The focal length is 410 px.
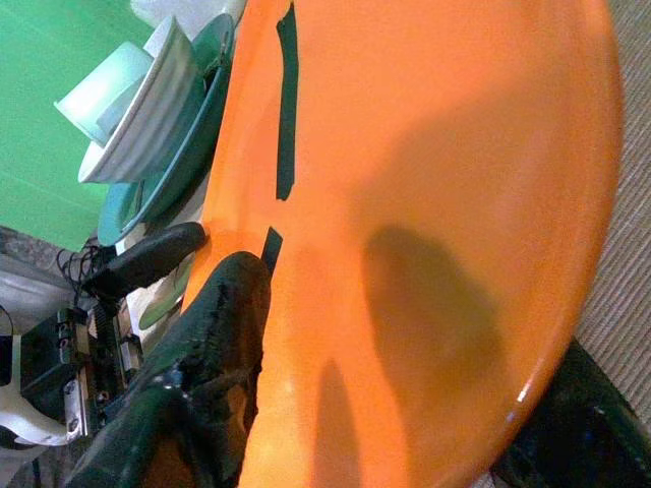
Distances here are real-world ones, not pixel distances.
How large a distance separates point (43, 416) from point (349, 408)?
6.80 inches

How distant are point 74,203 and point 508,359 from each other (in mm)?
660

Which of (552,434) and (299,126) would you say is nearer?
(552,434)

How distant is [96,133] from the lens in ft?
1.029

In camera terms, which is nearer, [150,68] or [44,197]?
[150,68]

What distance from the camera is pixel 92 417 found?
19.7cm

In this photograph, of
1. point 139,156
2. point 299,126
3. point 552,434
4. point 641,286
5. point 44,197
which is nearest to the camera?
point 552,434

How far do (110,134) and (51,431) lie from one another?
0.204 metres

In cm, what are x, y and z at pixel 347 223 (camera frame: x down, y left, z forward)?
(-0.5, -0.7, 13.0)

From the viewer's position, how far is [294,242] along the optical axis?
0.513ft

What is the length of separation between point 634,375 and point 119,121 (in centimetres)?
32.5

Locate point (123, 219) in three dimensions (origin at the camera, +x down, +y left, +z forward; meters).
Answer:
(-0.021, 0.198, 0.403)

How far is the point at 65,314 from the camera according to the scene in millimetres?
223

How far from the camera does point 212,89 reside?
287 millimetres

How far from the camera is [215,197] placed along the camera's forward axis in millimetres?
264

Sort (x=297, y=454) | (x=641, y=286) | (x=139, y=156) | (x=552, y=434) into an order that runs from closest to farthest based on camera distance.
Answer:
(x=552, y=434)
(x=641, y=286)
(x=297, y=454)
(x=139, y=156)

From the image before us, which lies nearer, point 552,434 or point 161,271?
point 552,434

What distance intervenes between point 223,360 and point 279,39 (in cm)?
18.6

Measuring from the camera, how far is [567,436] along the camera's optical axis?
0.060 m

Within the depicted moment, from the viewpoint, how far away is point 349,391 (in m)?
0.110

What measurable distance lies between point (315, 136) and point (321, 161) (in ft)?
0.045

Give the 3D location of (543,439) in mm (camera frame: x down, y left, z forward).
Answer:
(30, -33, 62)

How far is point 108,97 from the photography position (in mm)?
313
